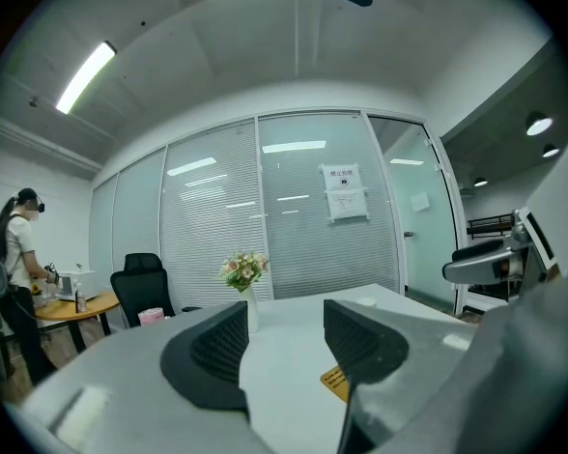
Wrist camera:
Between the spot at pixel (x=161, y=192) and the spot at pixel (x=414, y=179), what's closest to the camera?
The spot at pixel (x=161, y=192), I think.
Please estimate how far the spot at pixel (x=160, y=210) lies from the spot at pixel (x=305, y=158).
Approximately 145.7 cm.
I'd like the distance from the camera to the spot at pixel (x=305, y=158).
The spot at pixel (x=305, y=158) sits about 114.9 cm away.
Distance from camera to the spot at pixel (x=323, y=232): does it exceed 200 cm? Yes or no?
No.
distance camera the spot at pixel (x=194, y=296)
108.1 cm or so.
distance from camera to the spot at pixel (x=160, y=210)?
About 119.3 cm from the camera.
